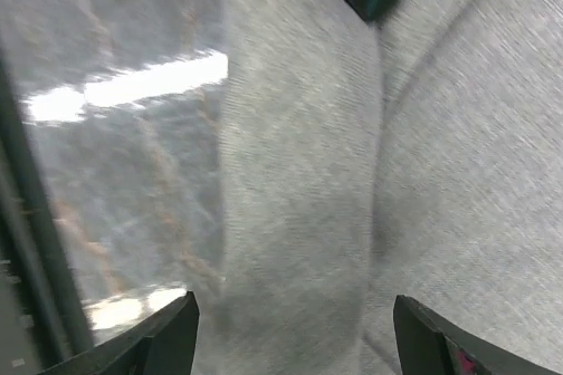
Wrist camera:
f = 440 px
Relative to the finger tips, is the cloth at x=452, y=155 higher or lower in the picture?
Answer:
The cloth at x=452, y=155 is higher in the picture.
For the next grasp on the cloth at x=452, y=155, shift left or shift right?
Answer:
Hmm, right.
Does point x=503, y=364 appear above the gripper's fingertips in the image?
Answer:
No.
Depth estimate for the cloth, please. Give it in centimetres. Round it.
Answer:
Approximately 17cm.
